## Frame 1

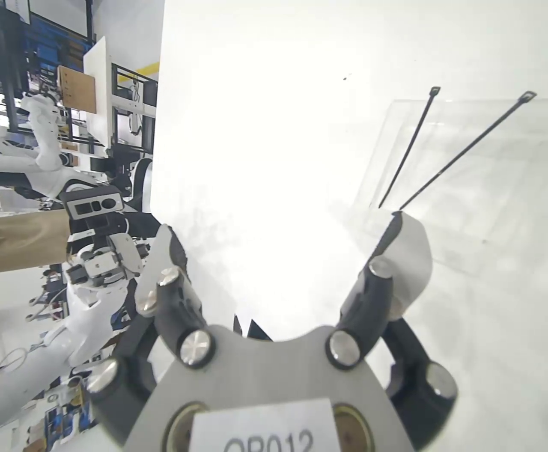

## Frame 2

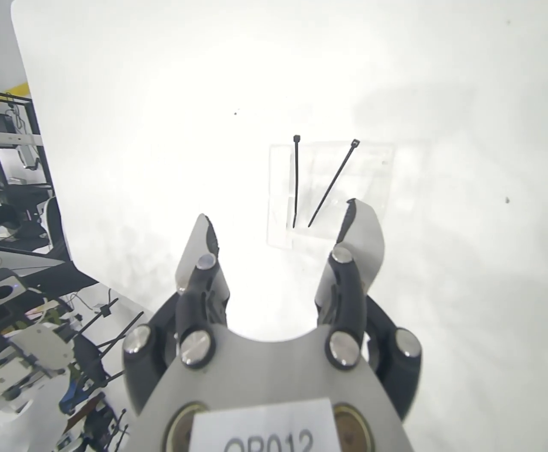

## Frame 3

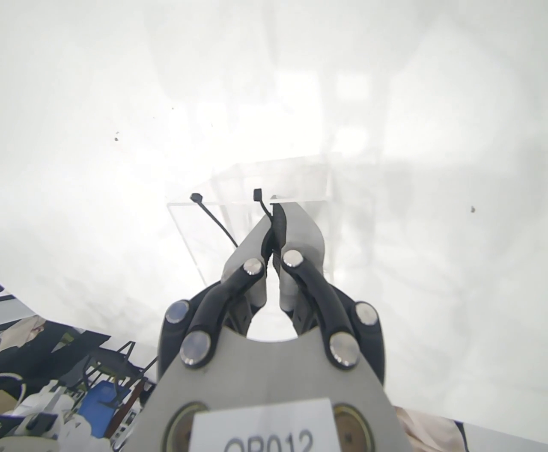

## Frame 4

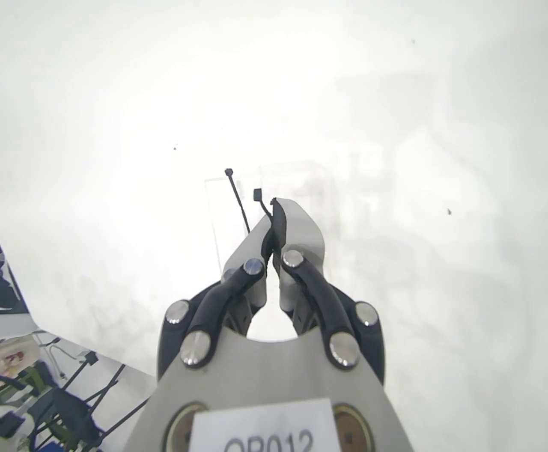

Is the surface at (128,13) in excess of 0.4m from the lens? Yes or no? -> No
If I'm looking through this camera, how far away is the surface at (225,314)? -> 0.068m
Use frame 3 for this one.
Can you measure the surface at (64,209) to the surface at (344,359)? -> 0.299m
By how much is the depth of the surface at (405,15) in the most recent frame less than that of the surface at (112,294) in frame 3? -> 0.174m
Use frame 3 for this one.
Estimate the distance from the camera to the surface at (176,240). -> 0.187m
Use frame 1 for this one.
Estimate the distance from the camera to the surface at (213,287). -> 0.397m
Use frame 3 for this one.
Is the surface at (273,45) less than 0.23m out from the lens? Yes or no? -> Yes
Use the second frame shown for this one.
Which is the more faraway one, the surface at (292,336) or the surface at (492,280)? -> The surface at (292,336)
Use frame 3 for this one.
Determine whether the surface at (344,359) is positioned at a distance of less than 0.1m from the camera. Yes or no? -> Yes
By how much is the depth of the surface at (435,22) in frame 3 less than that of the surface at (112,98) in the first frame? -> 1.087m
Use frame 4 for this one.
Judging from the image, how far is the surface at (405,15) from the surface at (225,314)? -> 0.189m
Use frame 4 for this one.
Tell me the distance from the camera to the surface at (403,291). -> 0.154m
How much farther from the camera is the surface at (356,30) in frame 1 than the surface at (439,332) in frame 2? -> 0.028m
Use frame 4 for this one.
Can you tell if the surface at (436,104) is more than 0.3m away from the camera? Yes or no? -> No
